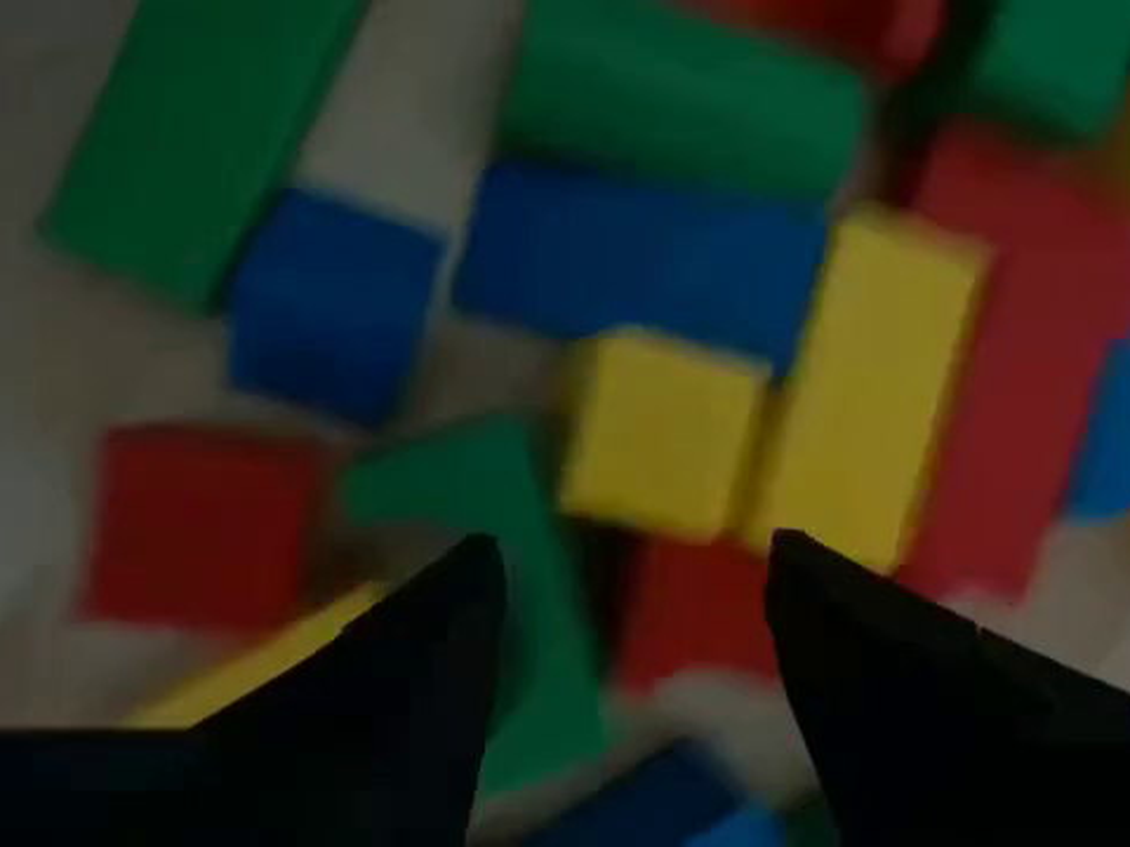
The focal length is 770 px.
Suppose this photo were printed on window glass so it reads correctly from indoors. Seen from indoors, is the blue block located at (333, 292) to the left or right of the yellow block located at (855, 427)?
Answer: left
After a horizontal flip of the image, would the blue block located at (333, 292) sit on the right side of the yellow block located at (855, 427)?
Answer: yes
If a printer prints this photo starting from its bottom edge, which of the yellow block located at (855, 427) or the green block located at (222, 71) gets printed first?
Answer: the yellow block
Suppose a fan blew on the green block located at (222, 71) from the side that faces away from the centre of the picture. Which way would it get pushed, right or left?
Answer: right
